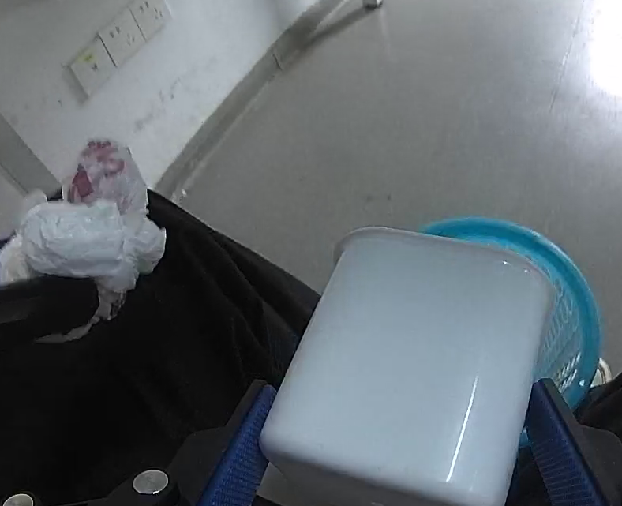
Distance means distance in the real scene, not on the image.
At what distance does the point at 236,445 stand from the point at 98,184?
0.304 ft

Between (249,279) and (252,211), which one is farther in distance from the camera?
(252,211)

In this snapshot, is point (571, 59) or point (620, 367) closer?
point (620, 367)

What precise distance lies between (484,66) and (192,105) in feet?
2.231

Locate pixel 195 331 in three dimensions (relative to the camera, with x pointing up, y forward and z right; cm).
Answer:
(-5.1, 31.2, -7.7)

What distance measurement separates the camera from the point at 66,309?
0.125 metres

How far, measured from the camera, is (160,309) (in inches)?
11.72

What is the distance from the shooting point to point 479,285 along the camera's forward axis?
0.333 ft

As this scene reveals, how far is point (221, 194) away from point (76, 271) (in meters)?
0.925

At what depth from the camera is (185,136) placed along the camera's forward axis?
1.052 metres

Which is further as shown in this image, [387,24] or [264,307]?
[387,24]

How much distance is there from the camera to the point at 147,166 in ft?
3.229

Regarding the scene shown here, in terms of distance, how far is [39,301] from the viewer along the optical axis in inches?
4.73

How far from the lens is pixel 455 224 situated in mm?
534

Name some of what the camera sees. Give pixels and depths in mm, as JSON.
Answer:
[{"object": "blue basket", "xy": [569, 308], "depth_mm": 467}, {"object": "white tub", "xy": [405, 370], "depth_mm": 95}]

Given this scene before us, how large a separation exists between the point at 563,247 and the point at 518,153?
0.760 feet

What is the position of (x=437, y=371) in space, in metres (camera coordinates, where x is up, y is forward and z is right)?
(-0.024, 0.093, 0.025)

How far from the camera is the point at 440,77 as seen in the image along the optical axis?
41.48 inches
